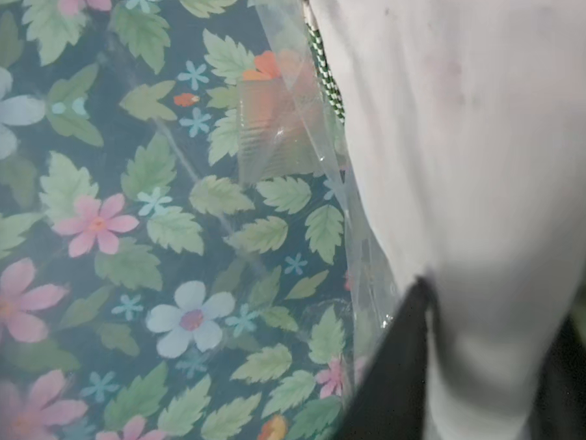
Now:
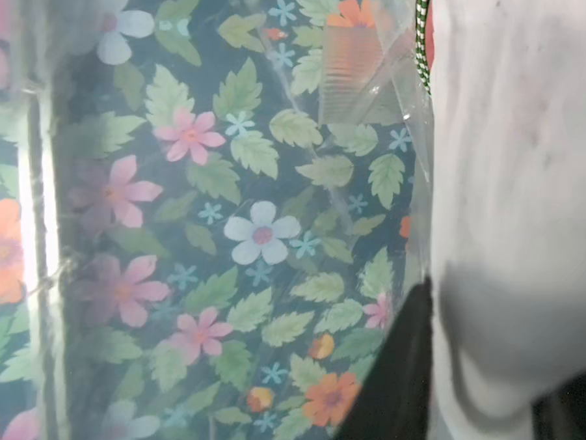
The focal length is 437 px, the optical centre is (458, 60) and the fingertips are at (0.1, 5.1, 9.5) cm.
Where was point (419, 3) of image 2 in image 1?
[316, 45]
